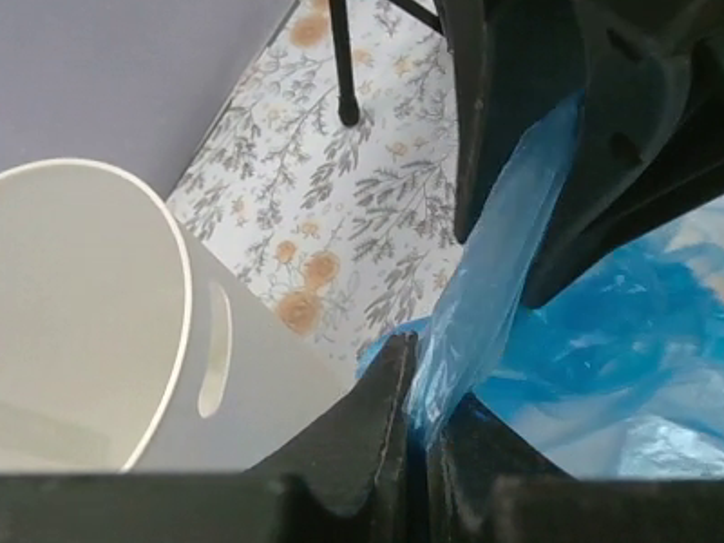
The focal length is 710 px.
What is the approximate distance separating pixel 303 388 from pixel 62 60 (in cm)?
33.4

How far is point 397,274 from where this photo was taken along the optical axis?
21.54 inches

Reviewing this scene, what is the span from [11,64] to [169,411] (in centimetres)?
36.5

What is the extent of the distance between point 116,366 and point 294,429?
6.32 inches

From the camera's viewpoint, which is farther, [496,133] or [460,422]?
[496,133]

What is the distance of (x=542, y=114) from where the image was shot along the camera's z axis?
0.586 ft

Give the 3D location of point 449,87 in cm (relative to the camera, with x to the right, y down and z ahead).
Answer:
(7.6, -15.7, 60.2)

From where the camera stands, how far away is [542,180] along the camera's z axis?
6.33 inches

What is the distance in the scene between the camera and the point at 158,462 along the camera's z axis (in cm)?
28.5

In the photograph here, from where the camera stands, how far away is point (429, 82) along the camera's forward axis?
24.13 inches

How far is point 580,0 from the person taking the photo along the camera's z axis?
10.8 cm

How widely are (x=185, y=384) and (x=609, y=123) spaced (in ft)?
0.674

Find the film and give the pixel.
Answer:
[676, 353]

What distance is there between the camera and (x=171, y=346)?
510 mm

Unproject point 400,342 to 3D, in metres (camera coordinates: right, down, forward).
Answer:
(0.008, 0.014, 0.138)

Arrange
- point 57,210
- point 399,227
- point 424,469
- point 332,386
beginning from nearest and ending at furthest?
point 424,469
point 57,210
point 332,386
point 399,227

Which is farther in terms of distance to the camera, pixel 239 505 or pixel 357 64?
pixel 357 64

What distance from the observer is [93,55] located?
1.895ft
